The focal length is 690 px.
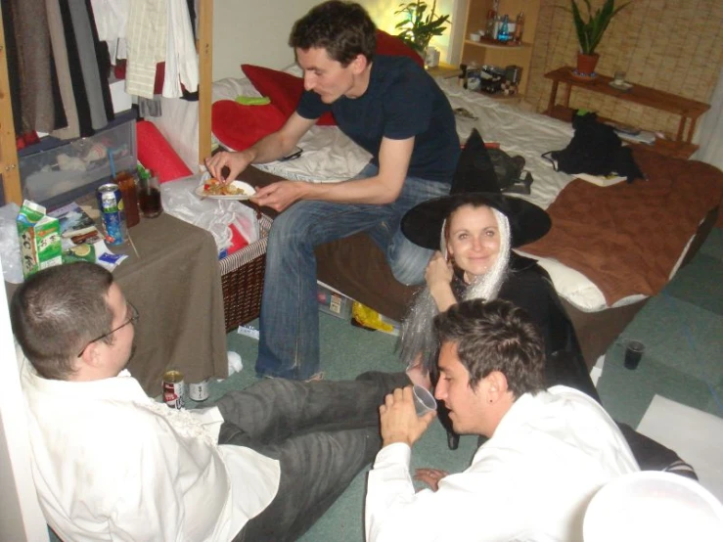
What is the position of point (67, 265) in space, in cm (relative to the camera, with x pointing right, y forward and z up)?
(-59, 139, 1)

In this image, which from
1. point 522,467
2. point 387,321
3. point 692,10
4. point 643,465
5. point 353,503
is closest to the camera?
point 522,467

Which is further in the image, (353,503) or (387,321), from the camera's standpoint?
(387,321)

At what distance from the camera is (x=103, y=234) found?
235 cm

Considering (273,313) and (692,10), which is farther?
(692,10)

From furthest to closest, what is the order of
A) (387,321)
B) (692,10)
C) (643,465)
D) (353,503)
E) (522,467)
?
1. (692,10)
2. (387,321)
3. (353,503)
4. (643,465)
5. (522,467)

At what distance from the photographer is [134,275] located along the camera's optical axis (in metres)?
2.19

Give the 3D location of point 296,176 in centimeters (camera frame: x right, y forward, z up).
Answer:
(-27, 292, 40)

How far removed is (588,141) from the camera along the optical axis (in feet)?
10.9

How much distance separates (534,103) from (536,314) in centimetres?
380

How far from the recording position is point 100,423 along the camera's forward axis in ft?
4.24

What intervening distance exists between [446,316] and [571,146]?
2.05 metres

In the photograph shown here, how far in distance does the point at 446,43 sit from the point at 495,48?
1.43 ft

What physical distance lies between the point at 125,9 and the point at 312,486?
68.4 inches

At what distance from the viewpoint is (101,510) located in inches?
51.5

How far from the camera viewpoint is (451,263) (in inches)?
85.8

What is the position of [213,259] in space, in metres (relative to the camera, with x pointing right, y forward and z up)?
(-0.51, 2.42, 0.04)

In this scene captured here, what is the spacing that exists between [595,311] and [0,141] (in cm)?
203

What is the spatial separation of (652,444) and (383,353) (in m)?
1.28

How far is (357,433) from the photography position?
1.95m

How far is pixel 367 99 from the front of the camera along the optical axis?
2.59 m

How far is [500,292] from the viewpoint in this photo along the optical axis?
6.69ft

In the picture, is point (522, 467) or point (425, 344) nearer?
point (522, 467)
